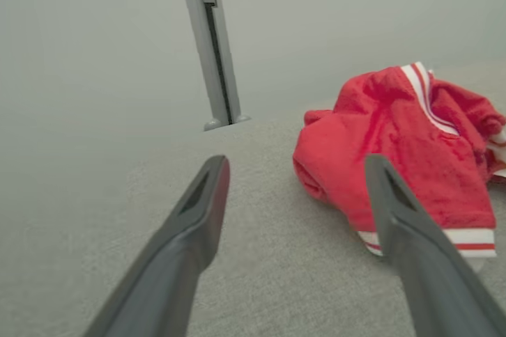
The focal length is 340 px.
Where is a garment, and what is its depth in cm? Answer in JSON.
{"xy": [408, 117], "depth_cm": 23.1}
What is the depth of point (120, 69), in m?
0.62
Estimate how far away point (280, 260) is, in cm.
22.1
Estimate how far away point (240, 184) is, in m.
0.30
